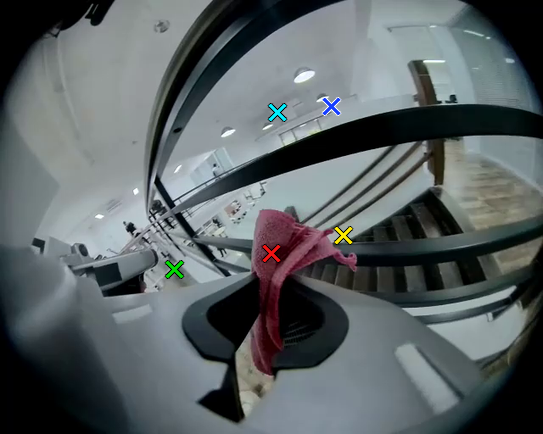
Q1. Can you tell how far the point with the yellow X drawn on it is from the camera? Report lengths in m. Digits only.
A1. 1.71

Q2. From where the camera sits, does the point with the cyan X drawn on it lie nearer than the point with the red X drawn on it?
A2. No.

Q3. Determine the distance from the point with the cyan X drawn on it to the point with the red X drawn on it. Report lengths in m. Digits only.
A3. 6.24

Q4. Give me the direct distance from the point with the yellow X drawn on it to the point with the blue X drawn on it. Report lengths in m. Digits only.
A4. 6.11

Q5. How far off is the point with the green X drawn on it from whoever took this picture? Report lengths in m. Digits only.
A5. 1.56

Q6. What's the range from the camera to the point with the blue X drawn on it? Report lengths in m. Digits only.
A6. 4.51

